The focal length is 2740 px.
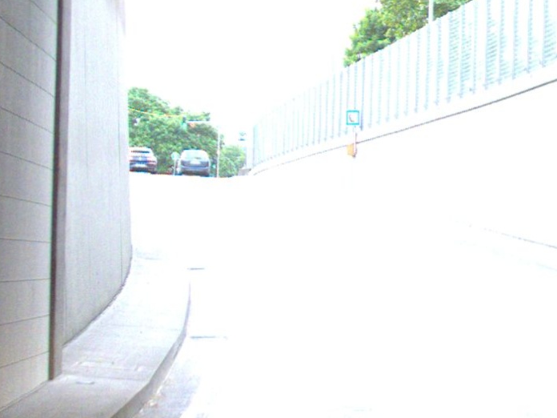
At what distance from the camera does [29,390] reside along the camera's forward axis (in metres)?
19.7

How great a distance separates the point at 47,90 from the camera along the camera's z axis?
20886mm

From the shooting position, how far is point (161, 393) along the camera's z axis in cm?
2253

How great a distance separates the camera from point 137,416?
19.8 m

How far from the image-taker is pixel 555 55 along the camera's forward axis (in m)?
67.8

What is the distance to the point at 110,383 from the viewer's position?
23.2 metres

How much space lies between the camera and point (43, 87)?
2031 cm

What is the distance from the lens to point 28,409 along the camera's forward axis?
19.7m
